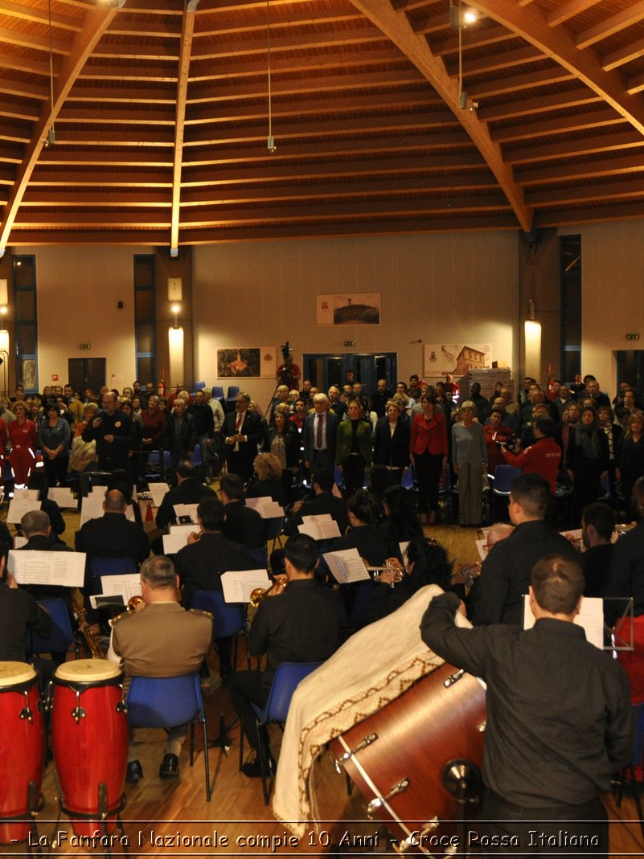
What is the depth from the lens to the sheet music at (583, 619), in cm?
418.0
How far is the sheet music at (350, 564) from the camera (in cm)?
629.3
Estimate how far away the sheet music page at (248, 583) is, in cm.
591.8
